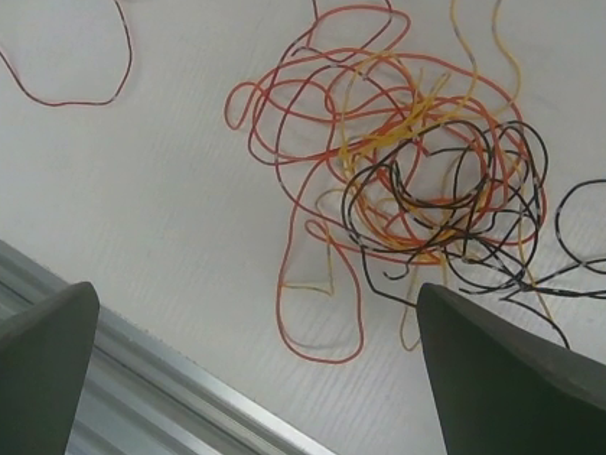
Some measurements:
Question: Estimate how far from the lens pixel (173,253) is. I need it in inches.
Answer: Roughly 13.7 inches.

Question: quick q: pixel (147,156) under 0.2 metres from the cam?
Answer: No.

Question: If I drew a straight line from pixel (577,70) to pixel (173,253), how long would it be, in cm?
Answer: Roughly 24.6 centimetres.

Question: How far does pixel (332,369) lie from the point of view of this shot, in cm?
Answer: Roughly 33.2 centimetres.

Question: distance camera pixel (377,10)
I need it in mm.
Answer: Roughly 319 millimetres.

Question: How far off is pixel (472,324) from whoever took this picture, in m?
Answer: Roughly 0.118 metres.

